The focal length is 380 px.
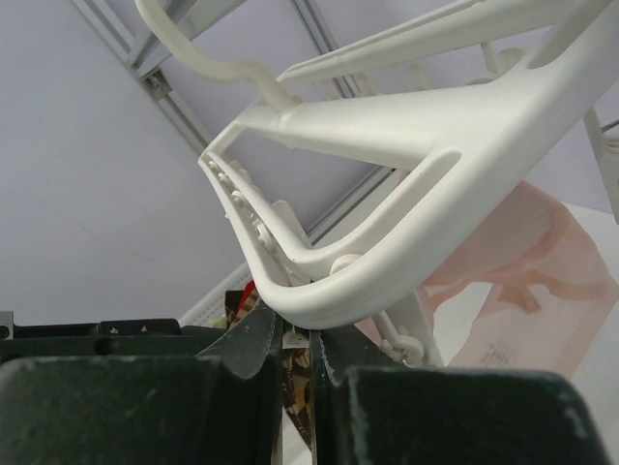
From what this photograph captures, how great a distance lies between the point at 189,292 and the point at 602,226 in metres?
0.720

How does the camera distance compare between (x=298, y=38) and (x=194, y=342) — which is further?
(x=298, y=38)

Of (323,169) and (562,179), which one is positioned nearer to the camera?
(562,179)

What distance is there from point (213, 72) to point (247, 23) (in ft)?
1.854

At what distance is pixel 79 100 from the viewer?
1.957ft

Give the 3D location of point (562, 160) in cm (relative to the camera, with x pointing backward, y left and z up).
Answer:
(-52.9, -35.7, 10.6)

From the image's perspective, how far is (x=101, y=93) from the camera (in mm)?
606

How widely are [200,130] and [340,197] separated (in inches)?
14.88

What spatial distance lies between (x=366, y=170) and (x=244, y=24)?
417 millimetres

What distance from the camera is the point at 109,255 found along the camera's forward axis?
2.287ft

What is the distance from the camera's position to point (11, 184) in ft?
1.946

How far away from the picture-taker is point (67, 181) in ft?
2.055

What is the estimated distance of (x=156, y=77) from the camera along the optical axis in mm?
586

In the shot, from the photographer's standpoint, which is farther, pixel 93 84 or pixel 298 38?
pixel 298 38

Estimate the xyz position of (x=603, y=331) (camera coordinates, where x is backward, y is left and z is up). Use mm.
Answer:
(-419, -328, -107)

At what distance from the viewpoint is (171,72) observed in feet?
2.155

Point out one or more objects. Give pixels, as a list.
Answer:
- white hanger [387, 247]

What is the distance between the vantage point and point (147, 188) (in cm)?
68.8
